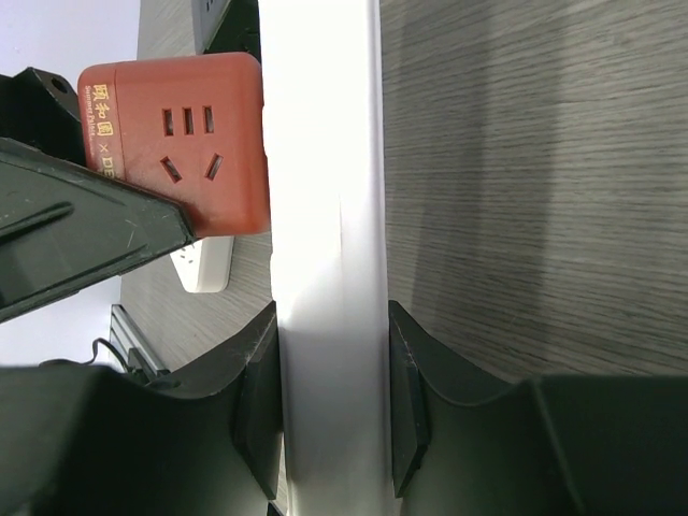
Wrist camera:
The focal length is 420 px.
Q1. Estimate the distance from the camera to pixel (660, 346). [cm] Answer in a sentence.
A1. It's 12.0 cm away.

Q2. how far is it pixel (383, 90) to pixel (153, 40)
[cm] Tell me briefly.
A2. Around 56.5 cm.

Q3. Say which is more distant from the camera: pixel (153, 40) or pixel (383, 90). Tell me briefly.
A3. Pixel (153, 40), by depth.

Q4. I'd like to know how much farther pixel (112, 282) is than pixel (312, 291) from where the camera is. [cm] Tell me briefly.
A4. 67.5 cm farther.

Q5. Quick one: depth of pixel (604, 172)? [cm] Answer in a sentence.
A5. It's roughly 13.3 cm from the lens.

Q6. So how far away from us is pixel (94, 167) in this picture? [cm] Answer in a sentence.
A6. It's 12.9 cm away.

